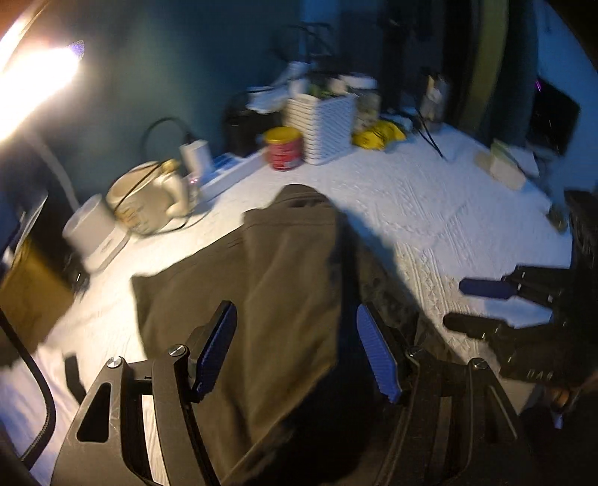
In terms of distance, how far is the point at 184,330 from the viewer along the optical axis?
18.1 cm

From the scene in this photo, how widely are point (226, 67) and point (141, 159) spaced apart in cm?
21.1

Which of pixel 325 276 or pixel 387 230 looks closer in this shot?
pixel 325 276

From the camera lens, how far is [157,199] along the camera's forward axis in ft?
0.961

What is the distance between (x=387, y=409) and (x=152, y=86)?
0.466 metres

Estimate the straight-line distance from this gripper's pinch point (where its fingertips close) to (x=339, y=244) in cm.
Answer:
9.8

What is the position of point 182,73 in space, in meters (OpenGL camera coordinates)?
(-0.170, 0.256, -0.235)

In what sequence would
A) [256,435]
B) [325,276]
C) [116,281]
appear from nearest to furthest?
[256,435] → [325,276] → [116,281]

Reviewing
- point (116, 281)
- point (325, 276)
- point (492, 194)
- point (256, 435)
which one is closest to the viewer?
point (256, 435)

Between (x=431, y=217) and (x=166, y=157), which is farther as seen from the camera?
(x=166, y=157)

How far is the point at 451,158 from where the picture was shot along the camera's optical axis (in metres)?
0.383

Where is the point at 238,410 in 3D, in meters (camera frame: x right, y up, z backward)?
(-0.046, -0.127, -0.142)

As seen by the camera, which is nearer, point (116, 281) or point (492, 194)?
point (116, 281)

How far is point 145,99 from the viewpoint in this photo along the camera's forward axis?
0.761 ft

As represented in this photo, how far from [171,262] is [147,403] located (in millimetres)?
174

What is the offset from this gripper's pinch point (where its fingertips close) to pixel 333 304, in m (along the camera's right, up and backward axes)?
(0.027, -0.008, -0.038)

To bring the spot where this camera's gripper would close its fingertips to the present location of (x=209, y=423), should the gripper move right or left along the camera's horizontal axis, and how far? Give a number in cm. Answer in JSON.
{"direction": "left", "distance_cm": 7.0}

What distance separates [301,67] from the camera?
287mm

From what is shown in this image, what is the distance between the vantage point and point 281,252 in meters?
0.206

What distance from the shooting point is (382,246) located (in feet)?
0.842

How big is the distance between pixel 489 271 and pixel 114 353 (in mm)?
464

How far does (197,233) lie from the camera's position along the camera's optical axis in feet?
0.956

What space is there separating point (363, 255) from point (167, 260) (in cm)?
23.8

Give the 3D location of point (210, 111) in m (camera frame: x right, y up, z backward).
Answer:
(-0.143, 0.223, -0.309)

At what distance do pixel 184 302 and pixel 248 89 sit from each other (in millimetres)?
350

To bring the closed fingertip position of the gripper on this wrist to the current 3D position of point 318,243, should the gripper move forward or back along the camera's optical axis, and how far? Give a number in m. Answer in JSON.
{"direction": "forward", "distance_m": 0.078}

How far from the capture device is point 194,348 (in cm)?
7.2
